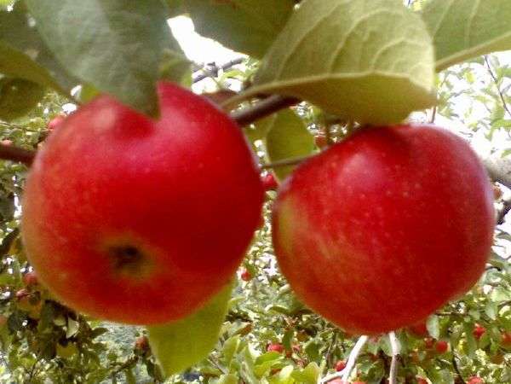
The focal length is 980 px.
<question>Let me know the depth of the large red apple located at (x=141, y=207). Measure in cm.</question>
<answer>28.7 centimeters</answer>
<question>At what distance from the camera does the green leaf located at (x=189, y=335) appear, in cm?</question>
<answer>38.8 centimeters</answer>
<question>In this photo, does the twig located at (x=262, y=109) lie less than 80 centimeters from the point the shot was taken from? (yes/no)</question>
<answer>Yes</answer>
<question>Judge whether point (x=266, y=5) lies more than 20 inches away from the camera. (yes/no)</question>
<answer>No</answer>
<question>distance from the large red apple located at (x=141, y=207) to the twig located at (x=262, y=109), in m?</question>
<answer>0.080 meters</answer>
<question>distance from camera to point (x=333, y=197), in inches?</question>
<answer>12.9 inches</answer>
